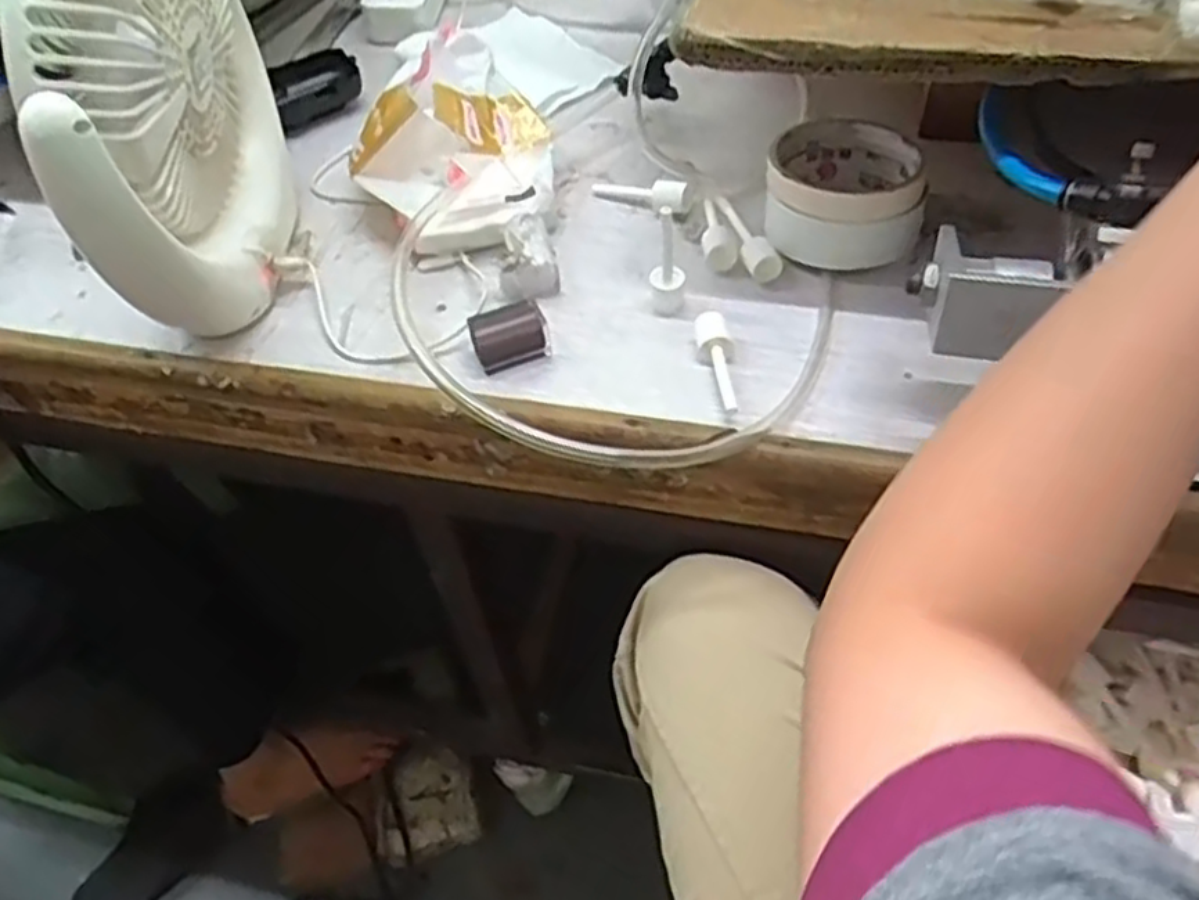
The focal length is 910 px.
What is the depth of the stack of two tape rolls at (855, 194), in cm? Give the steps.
Endpoints: (766, 194), (927, 194)
Actual size ≈ 9.2 cm
Size in the image = 927 − 766 = 161 px
Distance from the camera = focal length × actual size ÷ size in the image = 910 × 9.2 ÷ 161 = 52.0 cm
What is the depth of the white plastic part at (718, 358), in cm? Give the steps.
Endpoints: (706, 310), (728, 416)
Actual size ≈ 5.6 cm
Size in the image = √((728 − 706)² + (416 − 310)²) = 108 px
Distance from the camera = focal length × actual size ÷ size in the image = 910 × 5.6 ÷ 108 = 47.2 cm
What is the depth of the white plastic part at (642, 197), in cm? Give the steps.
Endpoints: (592, 194), (692, 194)
Actual size ≈ 6.3 cm
Size in the image = 692 − 592 = 100 px
Distance from the camera = focal length × actual size ÷ size in the image = 910 × 6.3 ÷ 100 = 57.3 cm
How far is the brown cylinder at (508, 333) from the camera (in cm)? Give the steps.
Endpoints: (472, 346), (546, 321)
Actual size ≈ 4.2 cm
Size in the image = √((546 − 472)² + (346 − 321)²) = 78 px
Distance from the camera = focal length × actual size ÷ size in the image = 910 × 4.2 ÷ 78 = 49.0 cm
